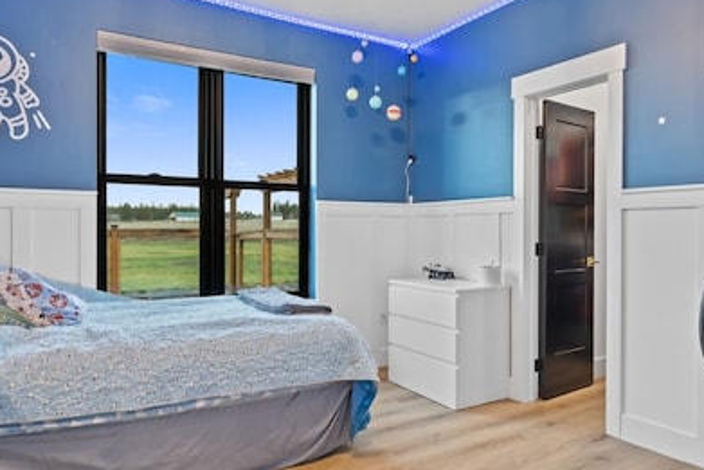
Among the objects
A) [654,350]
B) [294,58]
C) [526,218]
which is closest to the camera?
[654,350]

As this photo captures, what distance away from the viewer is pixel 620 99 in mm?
3070

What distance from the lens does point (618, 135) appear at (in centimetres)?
307

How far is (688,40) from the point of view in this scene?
2.75 meters

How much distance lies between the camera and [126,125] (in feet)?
13.2

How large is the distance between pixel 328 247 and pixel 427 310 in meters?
1.05

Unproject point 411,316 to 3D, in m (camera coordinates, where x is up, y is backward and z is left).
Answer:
(-0.59, -4.02, -0.44)

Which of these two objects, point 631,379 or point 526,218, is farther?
point 526,218

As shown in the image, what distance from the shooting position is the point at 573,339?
13.1ft

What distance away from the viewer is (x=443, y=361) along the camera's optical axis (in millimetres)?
3677

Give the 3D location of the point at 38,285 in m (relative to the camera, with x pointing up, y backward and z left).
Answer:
(-0.24, -2.72, 1.45)

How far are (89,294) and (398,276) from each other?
7.72ft

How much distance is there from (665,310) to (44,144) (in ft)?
12.4

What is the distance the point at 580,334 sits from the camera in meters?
4.05

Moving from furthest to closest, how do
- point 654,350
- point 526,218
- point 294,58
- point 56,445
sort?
point 294,58 > point 526,218 > point 654,350 > point 56,445

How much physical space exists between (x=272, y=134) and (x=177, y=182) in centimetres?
84

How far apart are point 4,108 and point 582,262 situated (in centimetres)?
395

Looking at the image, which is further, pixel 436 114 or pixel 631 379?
pixel 436 114

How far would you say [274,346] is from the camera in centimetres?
264

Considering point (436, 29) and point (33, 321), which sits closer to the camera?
point (33, 321)

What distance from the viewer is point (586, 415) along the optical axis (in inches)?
134

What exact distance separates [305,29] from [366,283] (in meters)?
2.07

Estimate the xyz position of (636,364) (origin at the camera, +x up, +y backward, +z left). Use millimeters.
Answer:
(-728, -2973, -1598)
